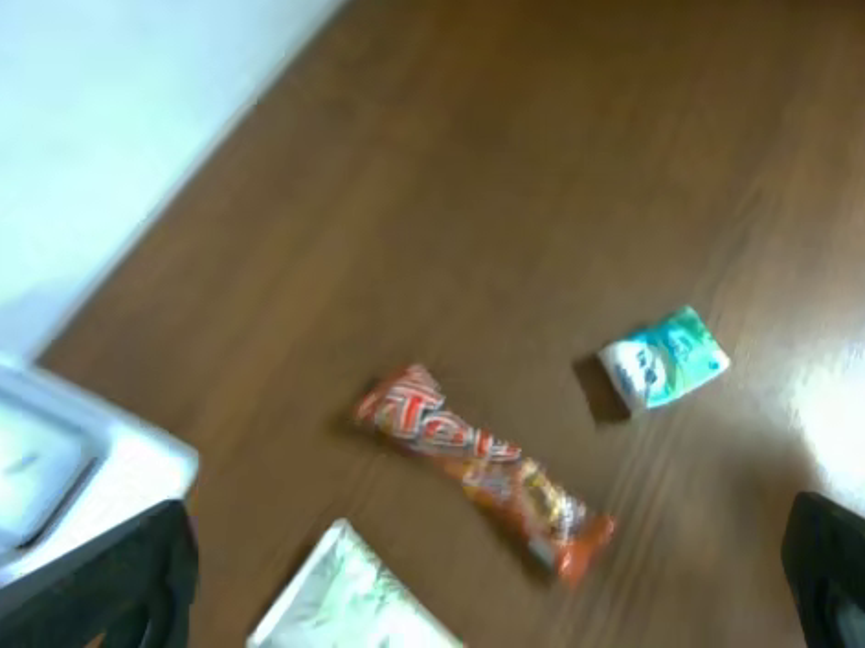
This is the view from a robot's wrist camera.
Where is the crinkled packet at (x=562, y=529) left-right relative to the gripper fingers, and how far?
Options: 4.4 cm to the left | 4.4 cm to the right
4.4 cm to the right
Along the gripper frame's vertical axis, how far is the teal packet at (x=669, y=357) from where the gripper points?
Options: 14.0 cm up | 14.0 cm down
14.0 cm down
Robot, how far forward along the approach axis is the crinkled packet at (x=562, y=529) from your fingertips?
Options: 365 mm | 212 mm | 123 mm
212 mm
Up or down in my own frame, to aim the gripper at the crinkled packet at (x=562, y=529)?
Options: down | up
down
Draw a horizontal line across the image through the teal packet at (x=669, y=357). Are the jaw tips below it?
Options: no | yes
yes
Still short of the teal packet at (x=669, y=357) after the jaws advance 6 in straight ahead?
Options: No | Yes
Yes
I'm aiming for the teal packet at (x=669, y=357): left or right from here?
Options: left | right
right
